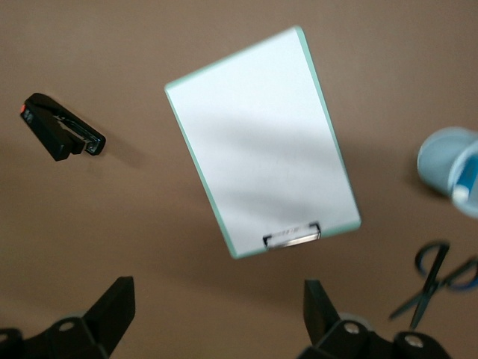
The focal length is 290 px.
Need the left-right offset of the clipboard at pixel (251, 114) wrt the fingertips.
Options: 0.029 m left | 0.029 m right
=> 0.029 m right
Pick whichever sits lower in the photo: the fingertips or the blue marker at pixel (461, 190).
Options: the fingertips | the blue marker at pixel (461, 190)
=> the fingertips
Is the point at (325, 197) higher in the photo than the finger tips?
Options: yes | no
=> yes
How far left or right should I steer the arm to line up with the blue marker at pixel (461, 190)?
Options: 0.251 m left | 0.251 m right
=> 0.251 m right
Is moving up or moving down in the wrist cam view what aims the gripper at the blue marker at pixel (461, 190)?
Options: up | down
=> up
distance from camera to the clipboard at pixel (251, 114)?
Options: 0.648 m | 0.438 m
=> 0.438 m
